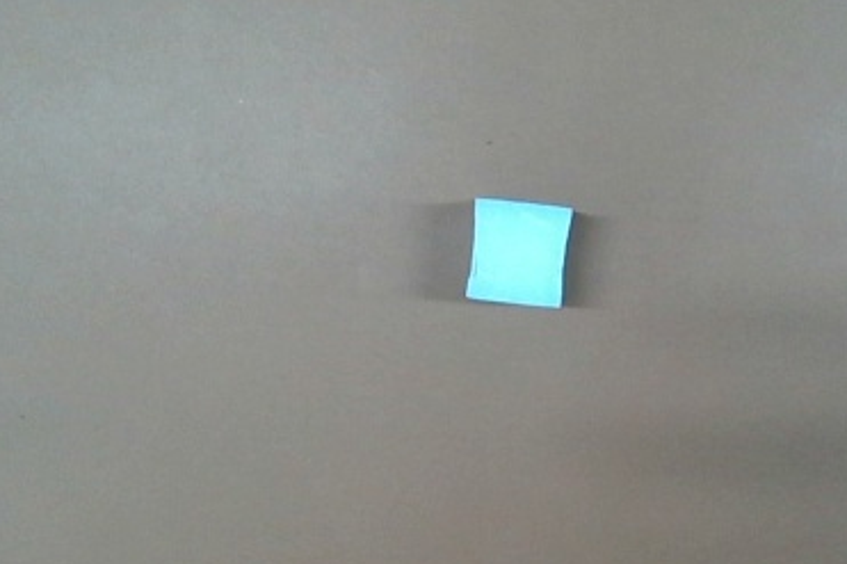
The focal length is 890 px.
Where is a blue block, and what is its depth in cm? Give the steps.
Location: (521, 238)
Edge pixels: (514, 302), (524, 202)
Apparent size = √((524 − 514)² + (302 − 202)²) = 100 px
Physical size ≈ 6.4 cm
Distance from the camera = focal length × physical size ÷ apparent size = 890 × 6.4 ÷ 100 = 57.0 cm
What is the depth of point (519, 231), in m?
0.56
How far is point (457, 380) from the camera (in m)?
0.61
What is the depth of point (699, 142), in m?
0.58
